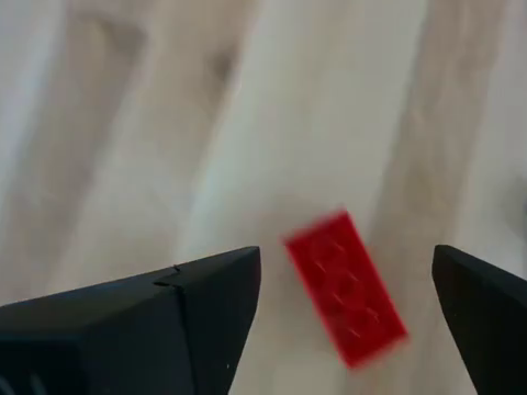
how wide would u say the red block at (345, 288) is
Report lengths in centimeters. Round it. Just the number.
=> 3
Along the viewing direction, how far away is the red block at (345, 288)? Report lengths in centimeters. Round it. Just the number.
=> 16
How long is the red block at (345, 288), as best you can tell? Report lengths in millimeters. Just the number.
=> 64
